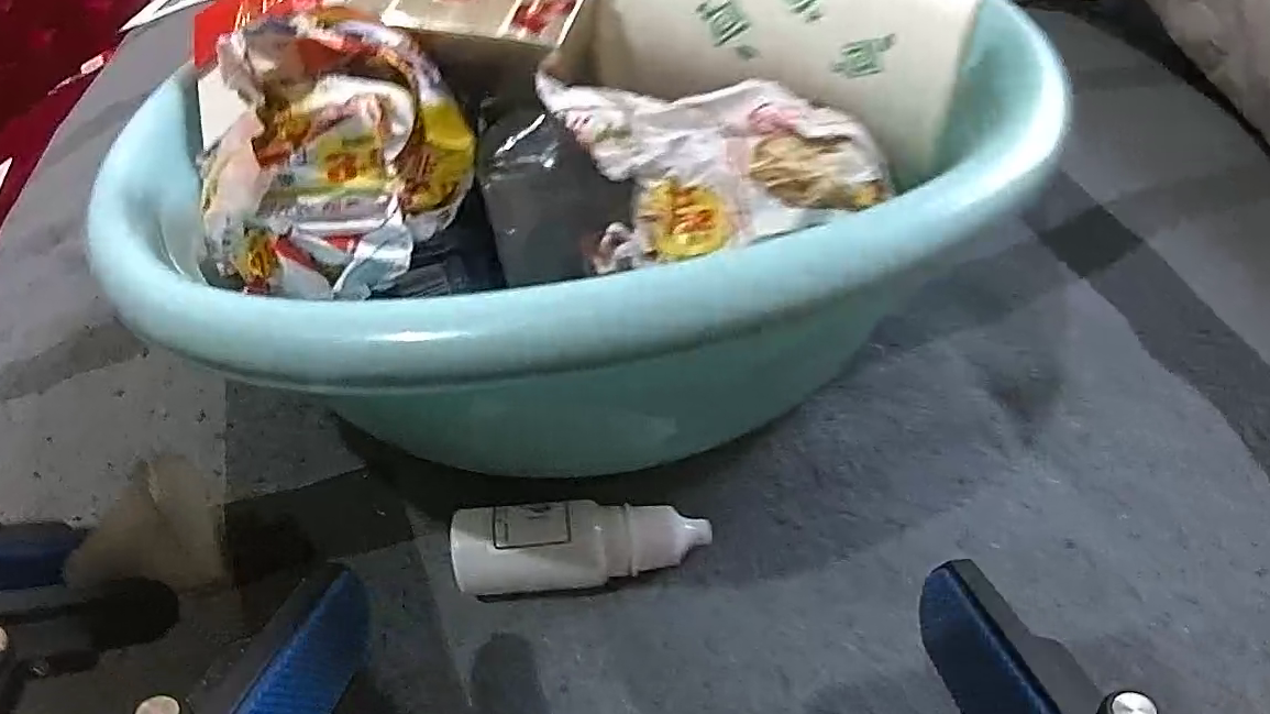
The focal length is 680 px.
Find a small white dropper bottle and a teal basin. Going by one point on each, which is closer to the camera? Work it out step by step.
Small white dropper bottle: pixel (574, 545), depth: about 14.7 cm
Teal basin: pixel (552, 341), depth: about 8.7 cm
Compare the depths: 8.7 < 14.7
Closer: teal basin
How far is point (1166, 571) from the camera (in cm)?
14.6
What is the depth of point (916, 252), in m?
0.099
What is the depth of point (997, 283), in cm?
21.9
